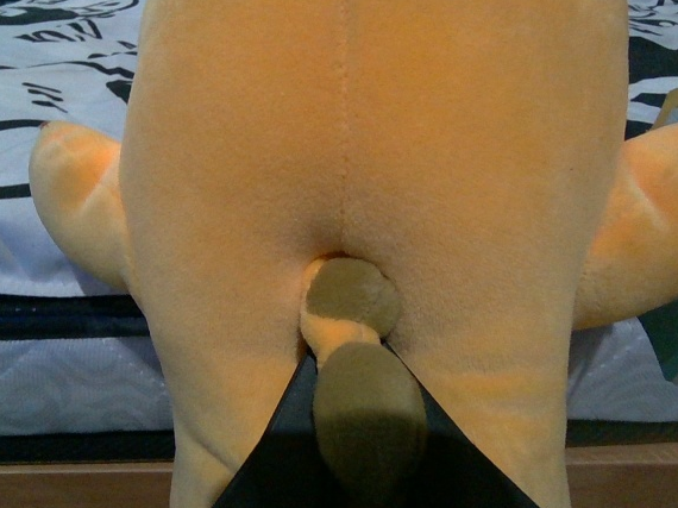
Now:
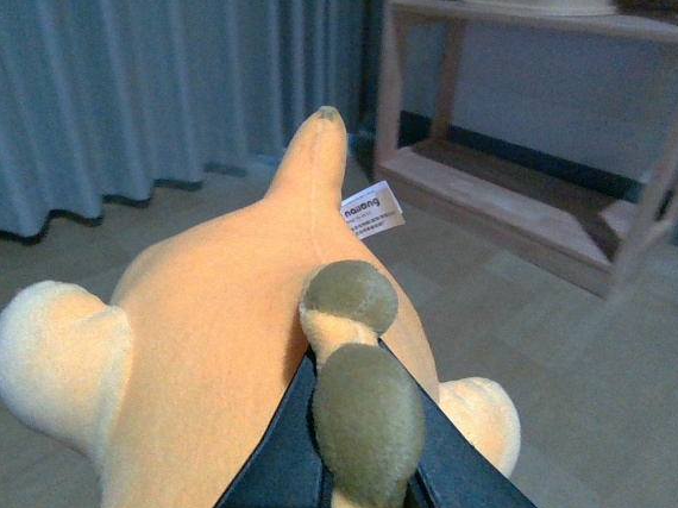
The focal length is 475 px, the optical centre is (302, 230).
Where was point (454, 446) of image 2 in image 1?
on the gripper
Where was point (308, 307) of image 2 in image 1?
moved
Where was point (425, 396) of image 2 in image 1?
on the gripper
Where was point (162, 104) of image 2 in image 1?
hidden
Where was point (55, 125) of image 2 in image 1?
hidden
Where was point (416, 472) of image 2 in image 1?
on the gripper
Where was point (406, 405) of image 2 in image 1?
on the gripper
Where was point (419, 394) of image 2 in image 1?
on the gripper
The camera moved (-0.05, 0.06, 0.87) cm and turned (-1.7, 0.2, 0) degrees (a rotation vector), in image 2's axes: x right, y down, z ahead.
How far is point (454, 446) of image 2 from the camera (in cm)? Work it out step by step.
In image 1: it moves with the camera, so can't triangulate
Estimated depth: about 6.5 cm
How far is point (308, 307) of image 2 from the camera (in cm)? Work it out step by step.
In image 1: it moved, so can't triangulate
Estimated depth: about 9.1 cm
